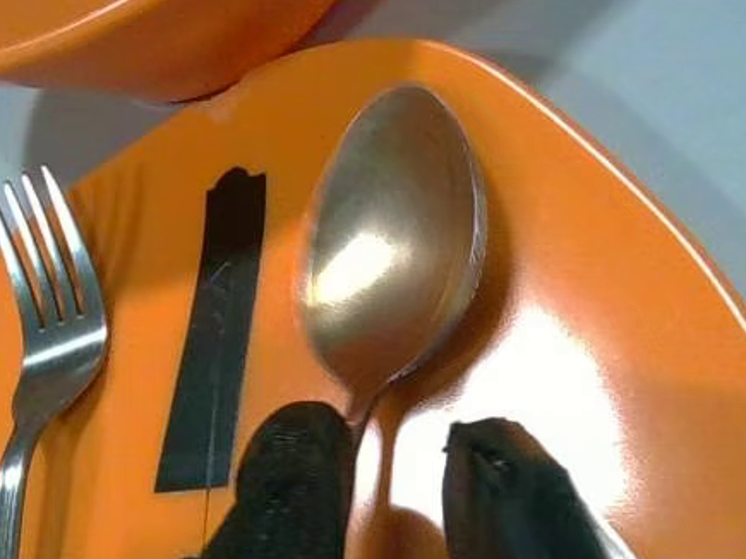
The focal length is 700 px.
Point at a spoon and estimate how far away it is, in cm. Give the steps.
Location: (390, 247)
Endpoints: (373, 404), (420, 87)
Size in the image = sqrt((420 - 373)^2 + (404 - 87)^2) = 320 px
Actual size ≈ 5.2 cm
Distance from the camera = focal length * actual size / size in the image = 700 * 5.2 / 320 = 11.4 cm
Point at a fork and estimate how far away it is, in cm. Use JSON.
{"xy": [26, 417], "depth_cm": 15.5}
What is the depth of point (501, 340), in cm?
10.9
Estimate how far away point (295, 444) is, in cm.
8.4
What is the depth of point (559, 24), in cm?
13.2
